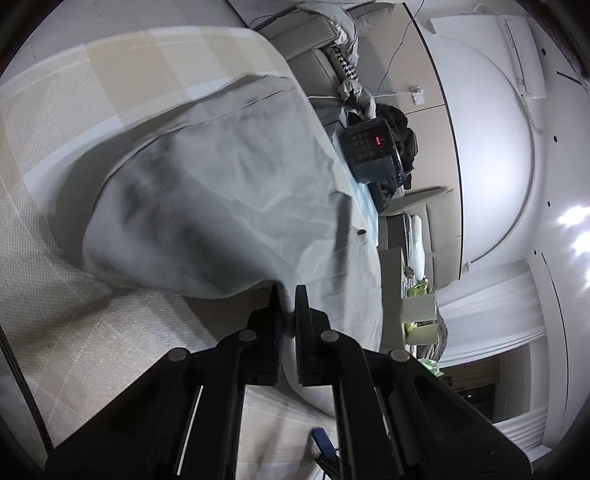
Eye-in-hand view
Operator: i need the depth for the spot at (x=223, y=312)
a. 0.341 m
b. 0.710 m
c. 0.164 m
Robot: c
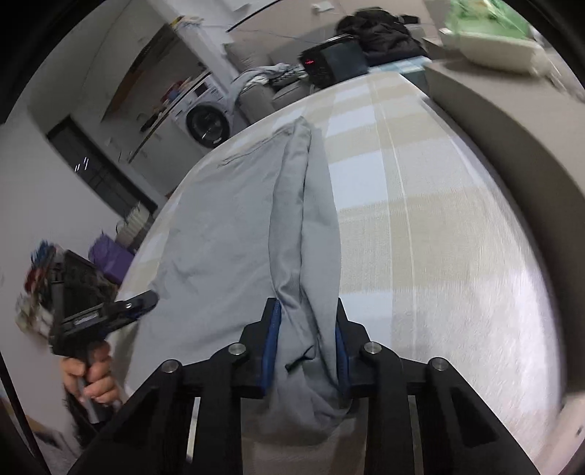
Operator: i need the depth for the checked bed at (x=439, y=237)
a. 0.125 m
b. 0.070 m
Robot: a
